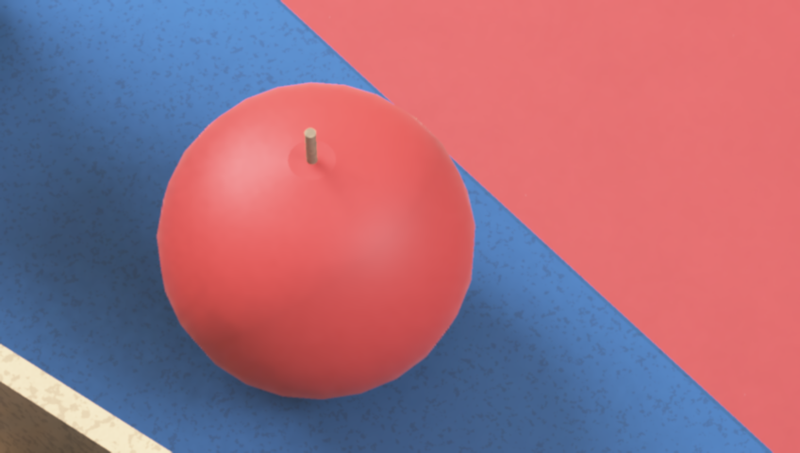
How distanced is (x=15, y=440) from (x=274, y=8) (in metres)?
0.164

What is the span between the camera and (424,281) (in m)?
0.465

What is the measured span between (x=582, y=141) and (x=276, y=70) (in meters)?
1.072

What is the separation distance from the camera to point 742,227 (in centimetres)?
157.3

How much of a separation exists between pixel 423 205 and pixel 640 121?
1.174m

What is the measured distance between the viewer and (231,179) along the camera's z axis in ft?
1.519

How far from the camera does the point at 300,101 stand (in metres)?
0.474

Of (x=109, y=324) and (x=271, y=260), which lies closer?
(x=271, y=260)

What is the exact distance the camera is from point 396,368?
1.563 feet

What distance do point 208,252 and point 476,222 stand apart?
0.301 ft

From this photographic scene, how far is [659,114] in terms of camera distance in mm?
1627

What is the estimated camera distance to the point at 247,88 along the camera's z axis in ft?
1.814

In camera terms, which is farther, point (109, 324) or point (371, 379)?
point (109, 324)

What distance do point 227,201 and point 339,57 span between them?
10.7 cm

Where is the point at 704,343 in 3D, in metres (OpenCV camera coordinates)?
(0.214, 0.083, 1.522)

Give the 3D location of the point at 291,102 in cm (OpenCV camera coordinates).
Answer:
(-2.4, -2.7, 47.4)

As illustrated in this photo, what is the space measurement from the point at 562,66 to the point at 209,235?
1.207 metres

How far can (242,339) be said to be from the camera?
0.465m

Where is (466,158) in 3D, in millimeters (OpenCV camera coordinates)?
(49, -51, 1606)

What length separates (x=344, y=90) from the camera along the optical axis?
48.2 cm
